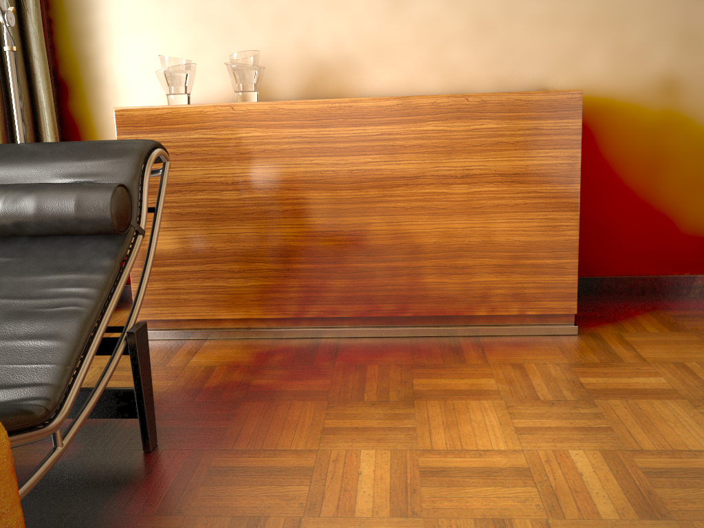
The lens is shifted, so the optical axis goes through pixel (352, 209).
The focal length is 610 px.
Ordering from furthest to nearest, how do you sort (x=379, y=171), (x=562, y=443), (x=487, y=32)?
(x=487, y=32) → (x=379, y=171) → (x=562, y=443)

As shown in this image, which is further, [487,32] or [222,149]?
[487,32]

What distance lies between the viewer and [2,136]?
234cm

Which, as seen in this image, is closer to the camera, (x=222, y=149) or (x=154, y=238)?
(x=154, y=238)

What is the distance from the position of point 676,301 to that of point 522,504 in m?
1.63

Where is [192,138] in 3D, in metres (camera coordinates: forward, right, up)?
(2.21, -0.58, 0.26)

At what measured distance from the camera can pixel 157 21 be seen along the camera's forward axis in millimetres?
2581

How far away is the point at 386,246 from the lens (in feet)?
7.33

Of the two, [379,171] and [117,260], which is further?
[379,171]

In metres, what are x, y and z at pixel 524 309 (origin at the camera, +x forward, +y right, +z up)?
(2.24, 0.64, -0.37)

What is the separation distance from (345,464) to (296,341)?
0.83 m

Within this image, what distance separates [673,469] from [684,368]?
0.61 meters

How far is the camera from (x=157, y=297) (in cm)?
233

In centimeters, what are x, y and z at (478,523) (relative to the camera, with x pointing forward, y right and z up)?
(127, 26, -66)

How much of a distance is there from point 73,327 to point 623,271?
7.27ft

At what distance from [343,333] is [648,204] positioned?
1.41 metres

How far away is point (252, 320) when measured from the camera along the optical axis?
2347mm

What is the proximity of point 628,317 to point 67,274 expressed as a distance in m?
2.04

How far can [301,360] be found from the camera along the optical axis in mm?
2123

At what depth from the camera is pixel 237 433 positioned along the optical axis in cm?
166

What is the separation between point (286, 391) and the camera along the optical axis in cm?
190

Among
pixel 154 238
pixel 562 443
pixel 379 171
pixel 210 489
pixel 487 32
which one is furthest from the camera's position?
pixel 487 32

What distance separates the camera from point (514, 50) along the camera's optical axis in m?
2.51
